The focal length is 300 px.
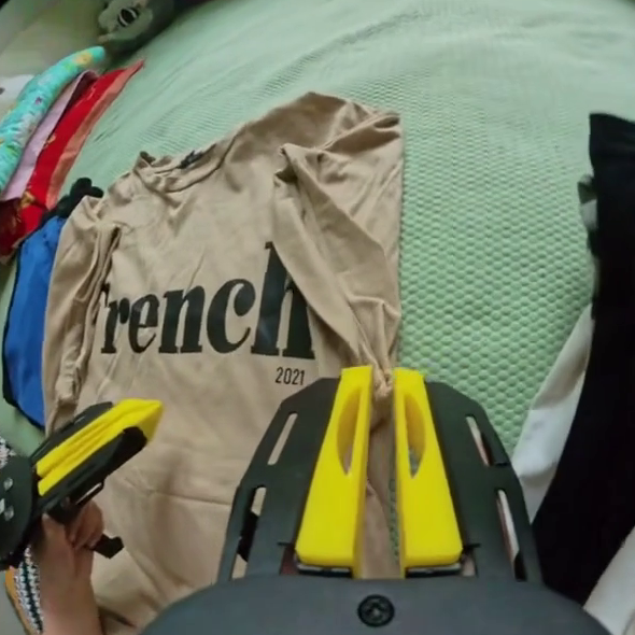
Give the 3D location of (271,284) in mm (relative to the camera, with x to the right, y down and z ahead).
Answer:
(-36, -26, 242)

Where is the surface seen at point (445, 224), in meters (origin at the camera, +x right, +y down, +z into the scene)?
(0.087, -0.070, 0.199)

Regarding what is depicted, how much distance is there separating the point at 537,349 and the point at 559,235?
0.087m

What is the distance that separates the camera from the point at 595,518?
65 mm

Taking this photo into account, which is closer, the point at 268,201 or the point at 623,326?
the point at 623,326

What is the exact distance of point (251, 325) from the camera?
0.241 m

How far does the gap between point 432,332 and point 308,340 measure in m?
0.087

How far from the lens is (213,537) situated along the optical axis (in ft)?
0.688

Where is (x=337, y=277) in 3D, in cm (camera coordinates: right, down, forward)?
(1.4, -2.9, 22.0)

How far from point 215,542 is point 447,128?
0.410m

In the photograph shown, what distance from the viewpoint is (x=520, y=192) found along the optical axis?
18.4 centimetres

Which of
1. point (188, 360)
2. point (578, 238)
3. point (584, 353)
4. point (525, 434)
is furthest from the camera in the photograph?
point (188, 360)

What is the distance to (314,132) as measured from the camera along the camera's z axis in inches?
10.50

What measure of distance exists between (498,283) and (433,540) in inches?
6.76

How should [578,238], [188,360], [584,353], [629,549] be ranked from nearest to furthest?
1. [629,549]
2. [584,353]
3. [578,238]
4. [188,360]

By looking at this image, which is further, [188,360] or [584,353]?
[188,360]

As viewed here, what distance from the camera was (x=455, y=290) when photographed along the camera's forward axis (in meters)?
0.184

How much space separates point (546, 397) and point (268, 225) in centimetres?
24.9

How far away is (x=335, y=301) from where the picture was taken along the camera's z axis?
0.689 ft

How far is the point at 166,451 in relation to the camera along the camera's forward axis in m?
0.253

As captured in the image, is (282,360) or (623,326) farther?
(282,360)

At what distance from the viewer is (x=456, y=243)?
0.192 meters

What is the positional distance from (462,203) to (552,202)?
0.229 ft
